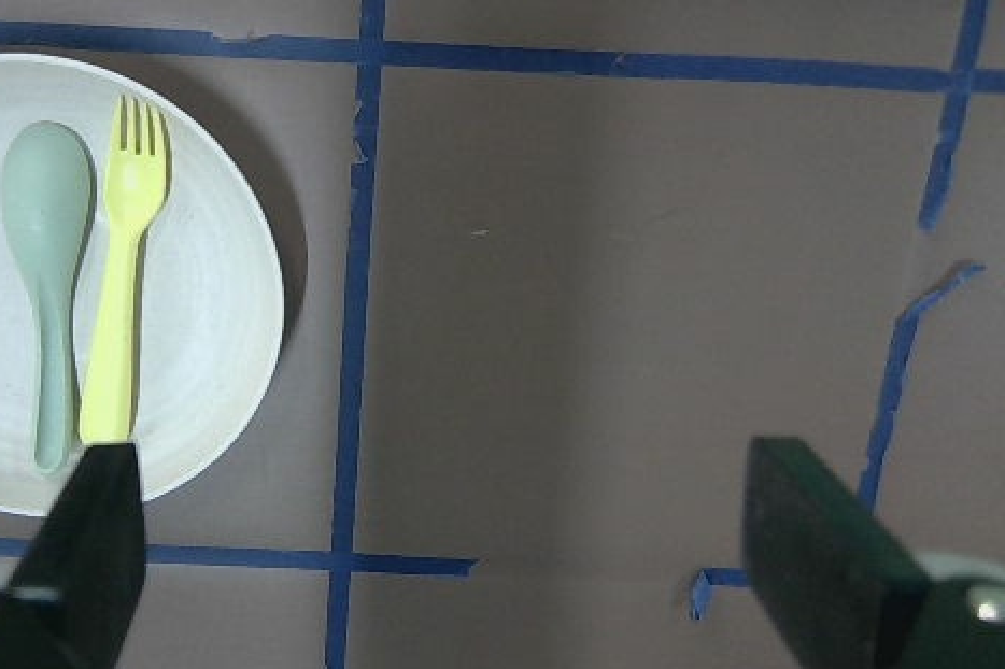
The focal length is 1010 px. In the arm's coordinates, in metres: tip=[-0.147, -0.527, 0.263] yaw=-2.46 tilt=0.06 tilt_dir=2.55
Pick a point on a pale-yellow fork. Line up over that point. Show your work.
Pale-yellow fork: pixel (119, 272)
Spot straight below the gripper: (399, 148)
Offset right in the image ≈ -0.117 m
Offset up in the image ≈ -0.048 m
Image right, in the arm's axes = (cos(yaw), sin(yaw)) = (cos(-2.46), sin(-2.46)) = (-0.777, -0.630)
Image up, in the arm's axes = (-sin(yaw), cos(yaw)) = (0.630, -0.777)
Move = offset right * image right + offset up * image up = -0.117 * (-0.777, -0.630) + (-0.048) * (0.630, -0.777) = (0.061, 0.111) m
New position = tip + move = (-0.147, -0.527) + (0.061, 0.111) = (-0.086, -0.416) m
Length of the move = sqrt(0.061^2 + 0.111^2) = 0.127 m
Lined up before moving (within 0.02 m)? 0.127 >= 0.02, so no
